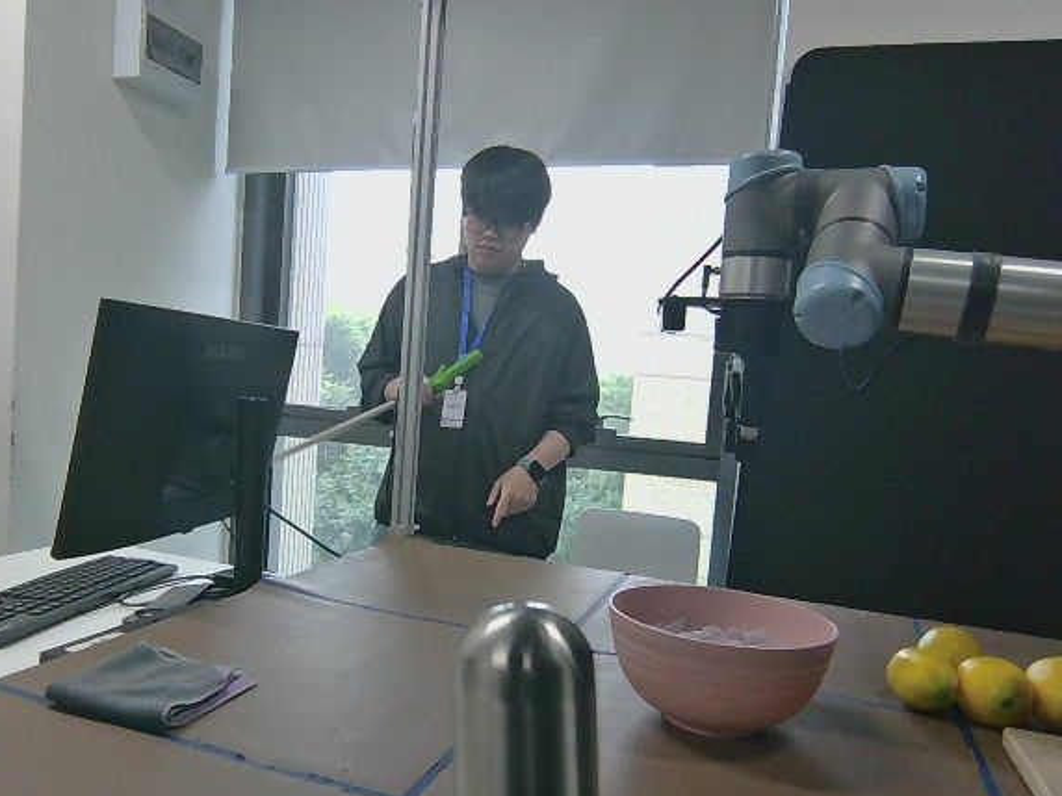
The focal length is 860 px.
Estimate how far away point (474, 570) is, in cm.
129.0
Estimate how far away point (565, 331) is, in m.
2.034
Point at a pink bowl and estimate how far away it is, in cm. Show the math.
Position in the image: (717, 687)
Edge pixels: (615, 642), (819, 680)
Size in pixels = sqrt((819 - 615)**2 + (680 - 642)**2) = 208 px
Real size ~ 16.7 cm
Depth = focal length * real size / size in pixels = 860 * 16.7 / 208 = 69.0 cm
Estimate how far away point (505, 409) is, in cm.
200.3
